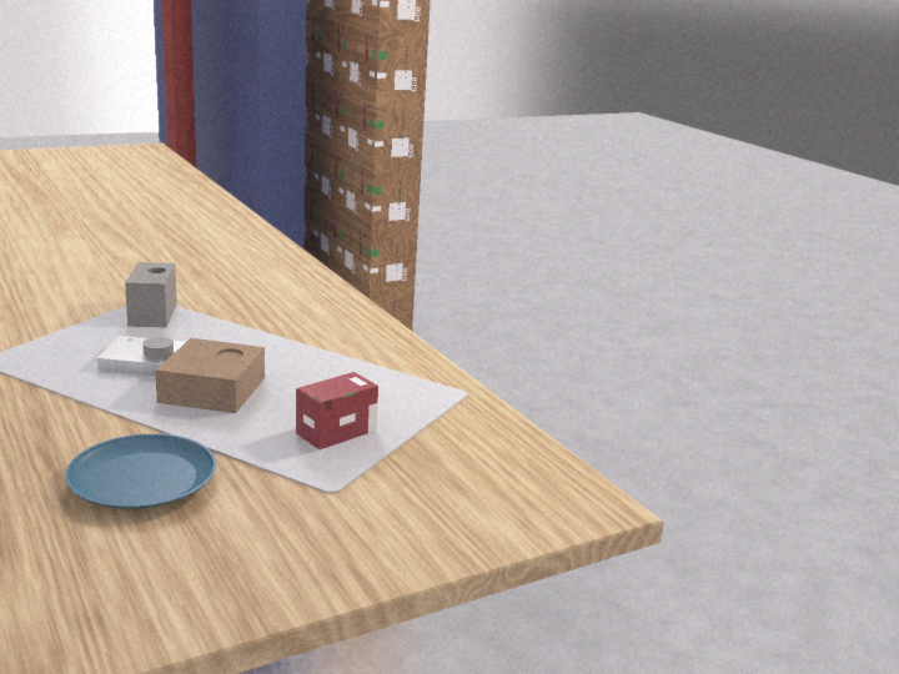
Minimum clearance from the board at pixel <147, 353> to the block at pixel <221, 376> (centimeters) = 1.4
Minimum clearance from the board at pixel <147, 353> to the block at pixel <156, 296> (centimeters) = 7.1
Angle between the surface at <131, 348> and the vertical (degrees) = 90
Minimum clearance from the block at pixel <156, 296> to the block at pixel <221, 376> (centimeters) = 13.8
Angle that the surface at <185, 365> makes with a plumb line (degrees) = 90
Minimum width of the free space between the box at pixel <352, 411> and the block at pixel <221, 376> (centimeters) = 8.3
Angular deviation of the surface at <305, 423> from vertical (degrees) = 0
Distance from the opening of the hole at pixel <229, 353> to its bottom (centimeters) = 0.4
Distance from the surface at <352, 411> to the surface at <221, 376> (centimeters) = 15.9
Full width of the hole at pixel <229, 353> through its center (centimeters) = 3.1
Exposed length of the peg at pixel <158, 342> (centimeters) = 1.3
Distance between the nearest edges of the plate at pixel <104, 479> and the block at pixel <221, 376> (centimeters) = 8.7
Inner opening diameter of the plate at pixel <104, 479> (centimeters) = 13.4
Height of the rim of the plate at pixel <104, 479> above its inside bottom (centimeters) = 1.1
